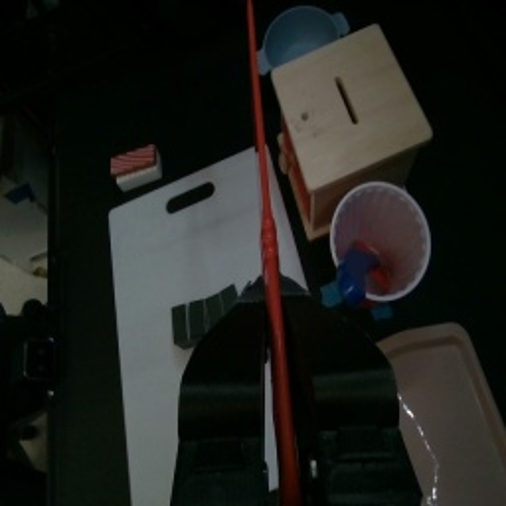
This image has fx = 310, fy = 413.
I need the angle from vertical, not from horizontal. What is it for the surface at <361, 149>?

approximately 88°

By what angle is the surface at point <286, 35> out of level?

approximately 59°

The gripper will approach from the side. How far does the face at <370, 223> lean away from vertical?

approximately 7°

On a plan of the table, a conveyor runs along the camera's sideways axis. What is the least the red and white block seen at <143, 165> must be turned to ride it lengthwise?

approximately 9°

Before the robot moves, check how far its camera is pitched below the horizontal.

approximately 65°

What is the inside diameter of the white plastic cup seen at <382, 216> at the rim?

approximately 4 inches

